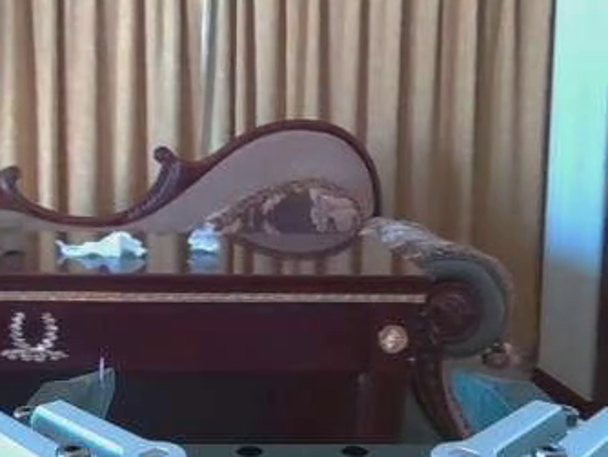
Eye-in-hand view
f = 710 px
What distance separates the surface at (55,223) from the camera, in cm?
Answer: 249.6
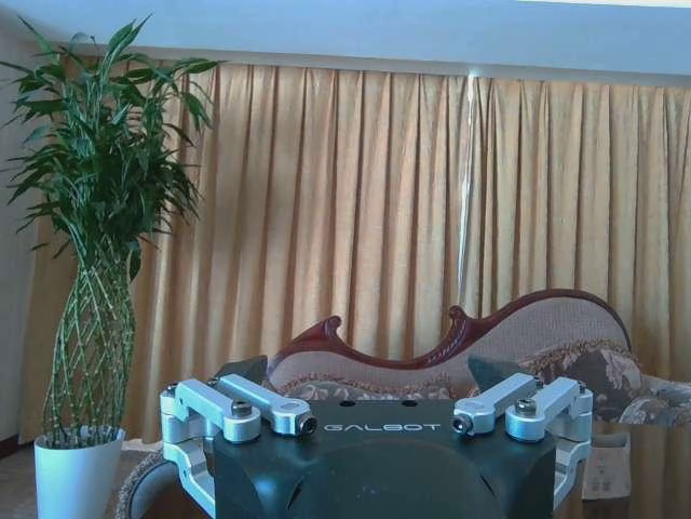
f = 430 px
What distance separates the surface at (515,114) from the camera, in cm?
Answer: 256.3
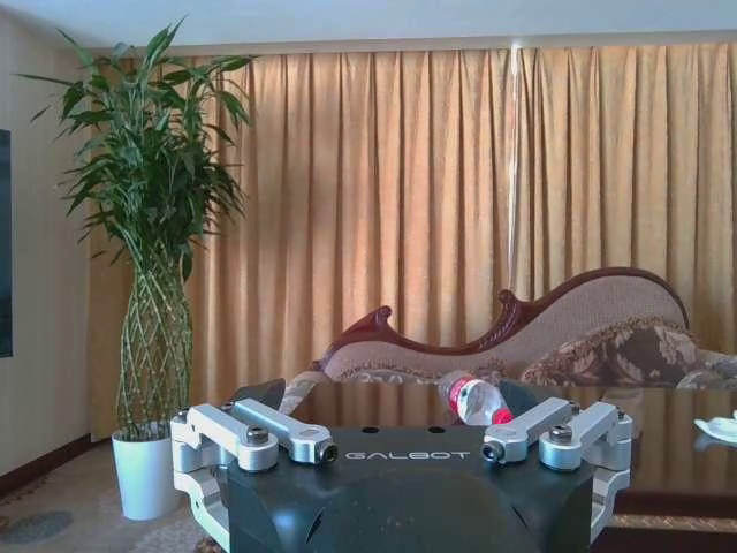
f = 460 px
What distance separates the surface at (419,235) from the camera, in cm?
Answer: 258.6
